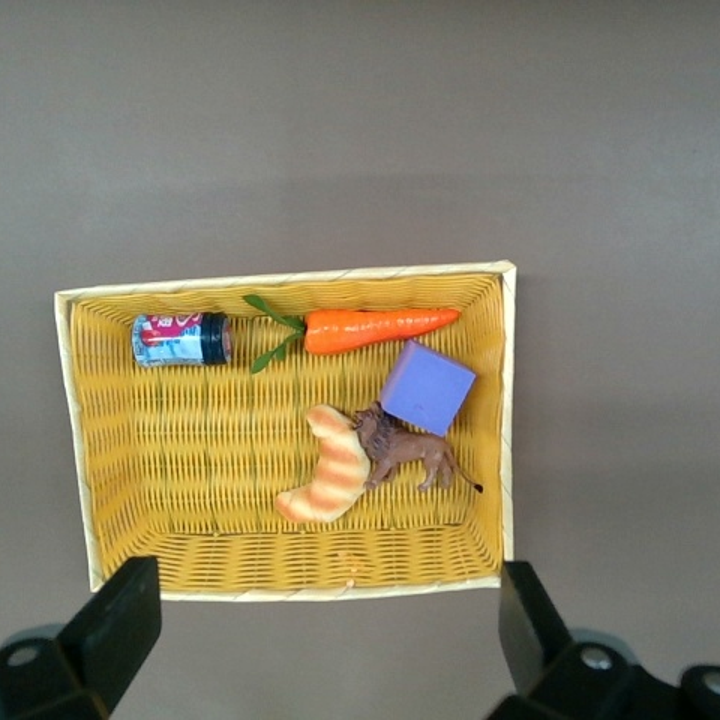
Question: Does the extended centerline of the gripper come within 4 centimetres of the striped croissant toy?
Answer: no

Question: What lateral correction lines the TCP up with the yellow wicker tray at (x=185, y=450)? Answer in a sentence.
Answer: The lateral move that lines the hand up with the yellow wicker tray is 17.1 centimetres to the left.

Question: What distance along the pointing axis separates the jaws from the yellow wicker tray? Answer in a sentence.
Answer: The gripper's remaining advance to be level with the yellow wicker tray is 40.1 centimetres.

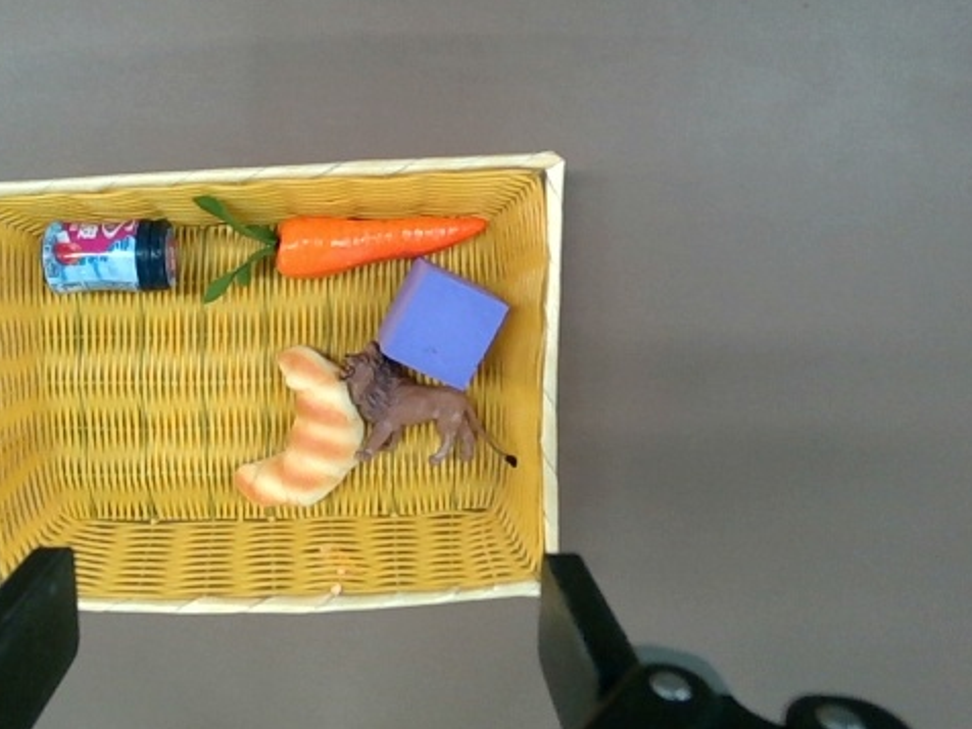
Question: Does the extended centerline of the gripper come within 4 centimetres of the striped croissant toy?
Answer: no

Question: What lateral correction lines the TCP up with the yellow wicker tray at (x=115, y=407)? Answer in a sentence.
Answer: The lateral move that lines the hand up with the yellow wicker tray is 16.8 centimetres to the left.

Question: What distance along the pointing axis separates the jaws from the striped croissant toy? Answer in a sentence.
Answer: The gripper's remaining advance to be level with the striped croissant toy is 36.8 centimetres.

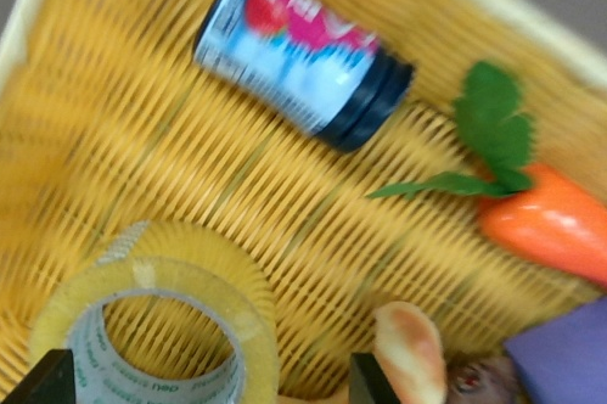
Question: Does the extended centerline of the gripper come within 0.8 centimetres of the tape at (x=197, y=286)?
Answer: no

Question: What lateral correction lines the TCP up with the basket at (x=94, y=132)? Answer in a sentence.
Answer: The lateral move that lines the hand up with the basket is 6.4 centimetres to the left.

Question: What distance along the pointing axis separates the jaws from the tape? Answer in a sentence.
Answer: The gripper's remaining advance to be level with the tape is 3.6 centimetres.

